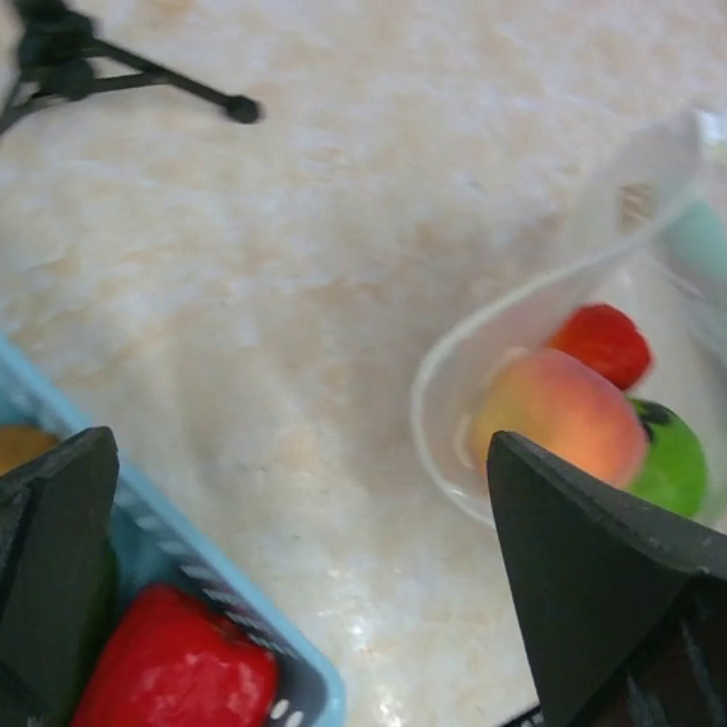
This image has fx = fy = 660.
In a swap of the orange-pink peach and the bright green fruit located at (667,483), is the orange-pink peach's trip across the image toward the right or left?
right
If the orange-pink peach were nudged slightly leftward in the image, would it get farther sideways from the bright green fruit located at (667,483)?
yes
